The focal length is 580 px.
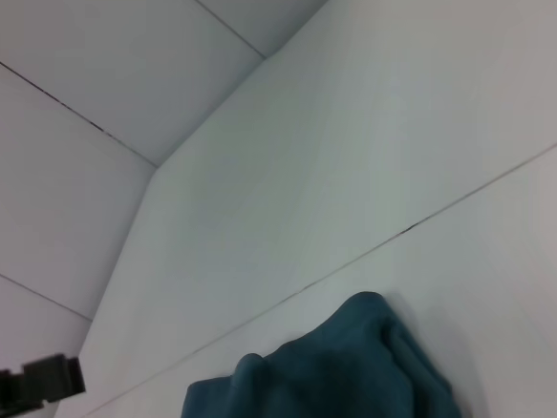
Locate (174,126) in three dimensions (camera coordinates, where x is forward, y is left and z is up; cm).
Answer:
(117.7, 21.1, 16.8)

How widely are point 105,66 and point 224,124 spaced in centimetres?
24.8

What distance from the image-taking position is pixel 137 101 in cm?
113.2

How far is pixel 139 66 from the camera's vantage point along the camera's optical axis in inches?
42.32

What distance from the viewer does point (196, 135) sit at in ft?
3.86

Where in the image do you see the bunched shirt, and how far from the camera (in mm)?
[335, 388], 360 mm

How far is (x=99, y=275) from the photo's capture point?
1.09 metres

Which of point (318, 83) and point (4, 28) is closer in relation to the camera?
point (318, 83)

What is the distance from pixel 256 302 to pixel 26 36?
0.75 m

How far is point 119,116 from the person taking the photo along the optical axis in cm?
115.8

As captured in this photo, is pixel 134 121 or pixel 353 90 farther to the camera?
pixel 134 121

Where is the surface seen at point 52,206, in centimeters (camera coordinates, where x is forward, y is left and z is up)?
(106.8, 41.6, 0.4)

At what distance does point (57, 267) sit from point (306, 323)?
69.9 centimetres

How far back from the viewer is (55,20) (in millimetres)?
1015

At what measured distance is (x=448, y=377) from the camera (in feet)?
1.07

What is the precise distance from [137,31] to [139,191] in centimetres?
34.2

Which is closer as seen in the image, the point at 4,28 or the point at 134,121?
the point at 4,28

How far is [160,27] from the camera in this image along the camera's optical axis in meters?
1.02
